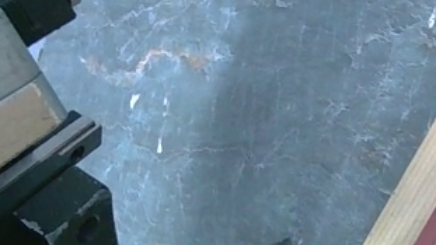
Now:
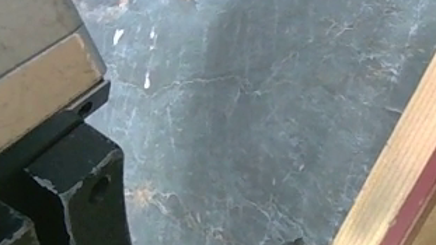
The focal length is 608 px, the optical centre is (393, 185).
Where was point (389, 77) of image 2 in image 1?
[382, 160]
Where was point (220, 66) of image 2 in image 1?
[227, 137]
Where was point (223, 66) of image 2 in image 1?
[229, 137]
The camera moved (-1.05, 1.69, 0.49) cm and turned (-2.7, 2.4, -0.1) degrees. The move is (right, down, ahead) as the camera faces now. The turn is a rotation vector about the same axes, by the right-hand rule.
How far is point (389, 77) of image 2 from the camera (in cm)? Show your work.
Match in image 1: (382, 160)
Lens distortion: small
With the camera's turn undone = (382, 160) rotated by (2.7, -2.4, 0.1) degrees = (356, 131)
Parallax in y = 131 - 77 = 54 px
Pixels from centre = 131 - 185 = -54 px
Depth = (focal length * move down - pixels from centre * move ahead) / parallax = (608 * 1.69 - (-54) * 0.49) / 54 = (1027.52 - (-26.46)) / 54 = 1053.98 / 54 = 19.5 cm
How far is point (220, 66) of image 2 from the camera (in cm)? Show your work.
Match in image 1: (227, 137)
Lens distortion: small
With the camera's turn undone = (227, 137) rotated by (2.7, -2.4, 0.1) degrees = (199, 107)
Parallax in y = 107 - 66 = 41 px
Pixels from centre = 107 - 185 = -78 px
Depth = (focal length * move down - pixels from centre * move ahead) / parallax = (608 * 1.69 - (-78) * 0.49) / 41 = (1027.52 - (-38.22)) / 41 = 1065.74 / 41 = 26.0 cm
